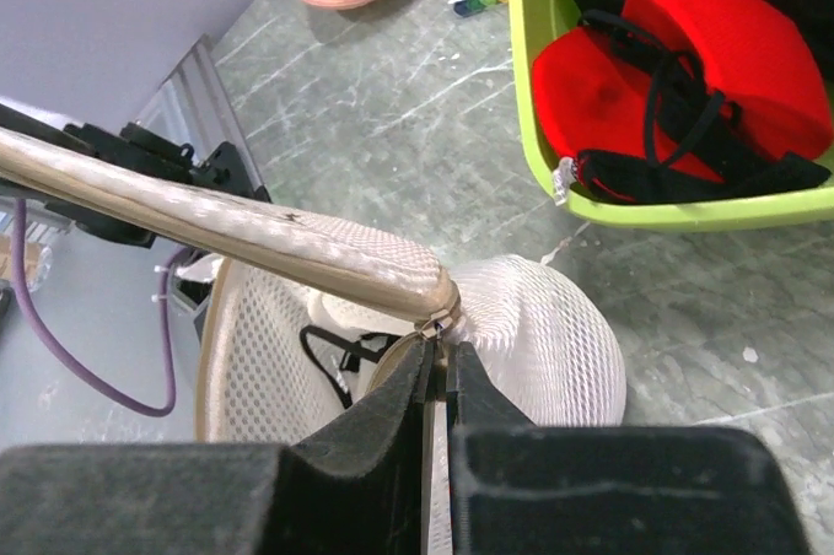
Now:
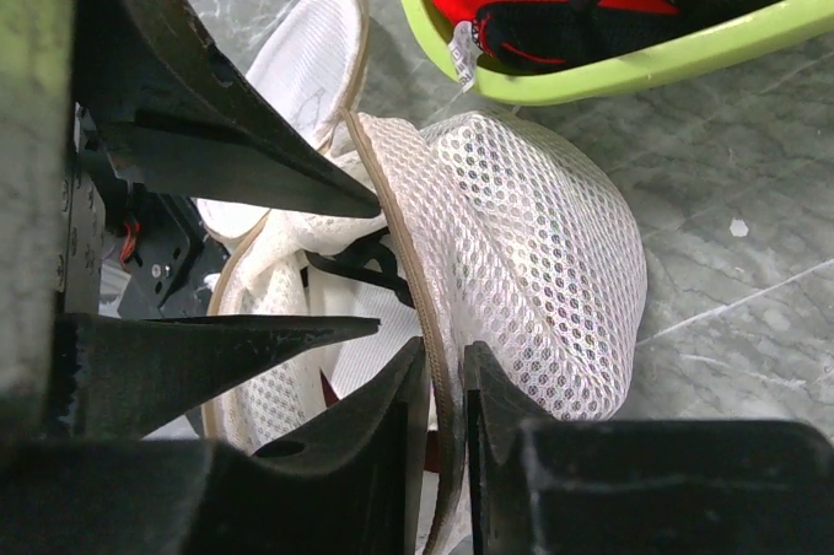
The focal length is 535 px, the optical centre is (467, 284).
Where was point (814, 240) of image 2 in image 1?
[810, 376]
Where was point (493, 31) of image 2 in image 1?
[588, 168]
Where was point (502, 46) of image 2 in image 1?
[592, 179]
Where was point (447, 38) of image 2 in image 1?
[552, 165]
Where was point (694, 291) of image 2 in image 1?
[706, 399]
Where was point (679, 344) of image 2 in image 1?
hidden
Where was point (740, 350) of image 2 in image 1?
hidden
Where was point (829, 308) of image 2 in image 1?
[816, 434]
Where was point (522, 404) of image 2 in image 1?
on the gripper
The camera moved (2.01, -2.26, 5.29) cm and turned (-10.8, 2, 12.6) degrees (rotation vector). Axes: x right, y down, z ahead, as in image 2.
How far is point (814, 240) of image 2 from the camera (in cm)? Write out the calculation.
In image 1: (810, 376)
Lens distortion: small
With the camera's turn undone = (810, 376) rotated by (10.8, -2, -12.6) degrees = (784, 201)
Parallax in y = 201 − 240 = -39 px
Pixels from centre = 201 − 284 = -83 px
Depth = (focal length × move down − pixels from centre × move ahead) ÷ parallax = (535 × (-2.26) − (-83) × 5.29) ÷ (-39) = (-1209.1 − (-439.07)) ÷ (-39) = -770.03 ÷ (-39) = 19.7 cm
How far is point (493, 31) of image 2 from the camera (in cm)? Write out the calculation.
In image 1: (588, 168)
Lens distortion: small
With the camera's turn undone = (588, 168) rotated by (10.8, -2, -12.6) degrees = (535, 35)
Parallax in x = 535 − 493 = 42 px
Pixels from centre = 535 − 467 = 68 px
Depth = (focal length × move right − pixels from centre × move ahead) ÷ parallax = (535 × 2.01 − 68 × 5.29) ÷ 42 = (1075.35 − 359.72) ÷ 42 = 715.63 ÷ 42 = 17.0 cm
